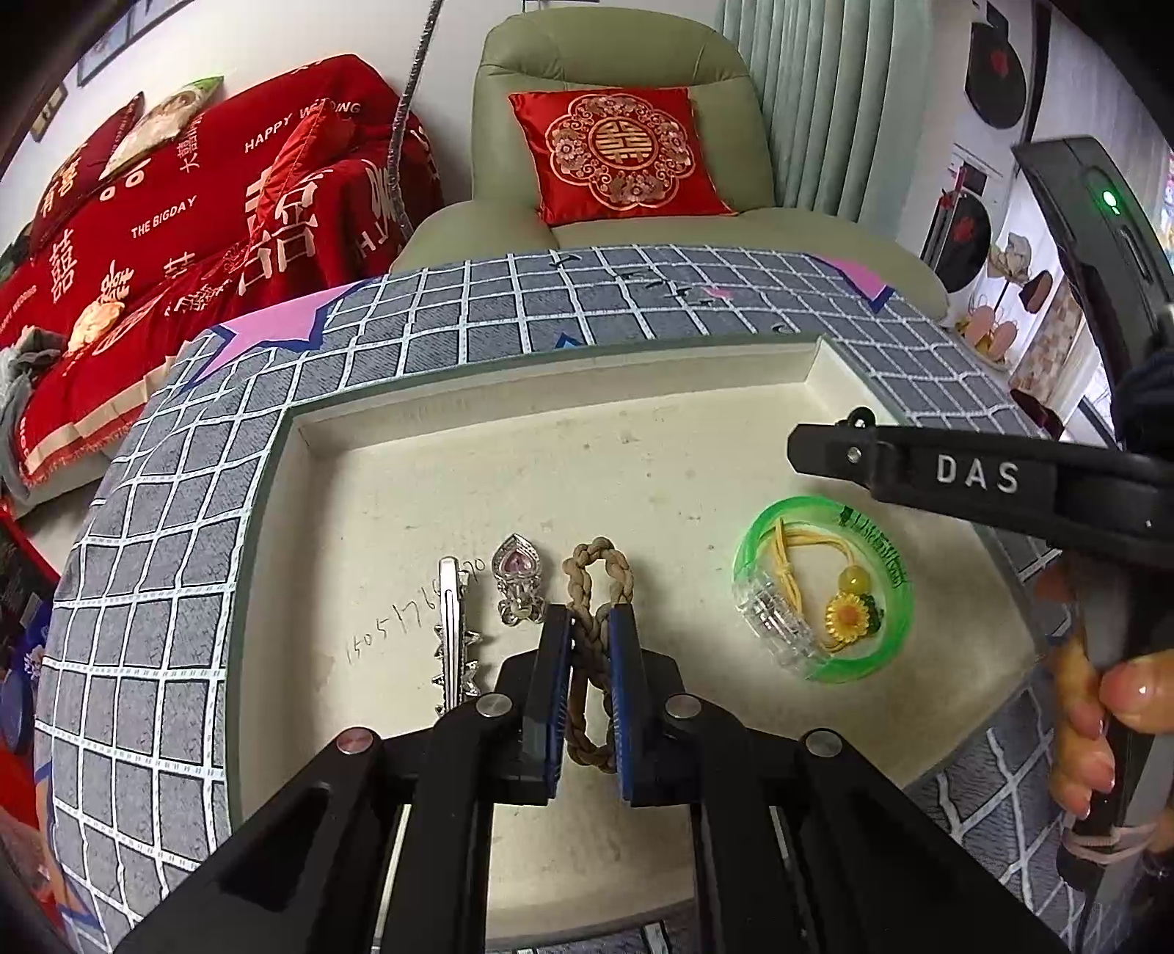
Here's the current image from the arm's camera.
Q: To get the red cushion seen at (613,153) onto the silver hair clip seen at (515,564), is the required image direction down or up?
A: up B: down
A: B
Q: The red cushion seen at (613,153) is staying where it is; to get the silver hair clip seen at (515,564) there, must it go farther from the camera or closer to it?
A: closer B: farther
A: B
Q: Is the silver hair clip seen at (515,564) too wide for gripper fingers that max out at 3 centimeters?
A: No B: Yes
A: A
